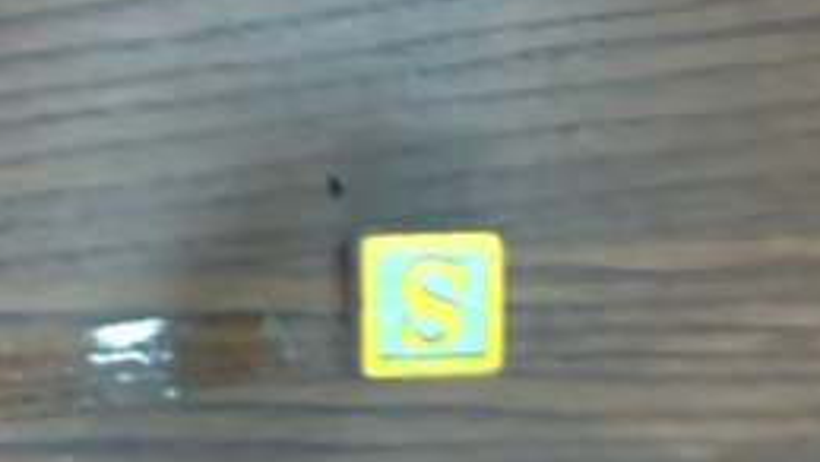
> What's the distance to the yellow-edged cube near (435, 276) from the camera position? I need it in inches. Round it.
about 9 inches
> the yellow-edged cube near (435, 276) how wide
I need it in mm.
about 30 millimetres
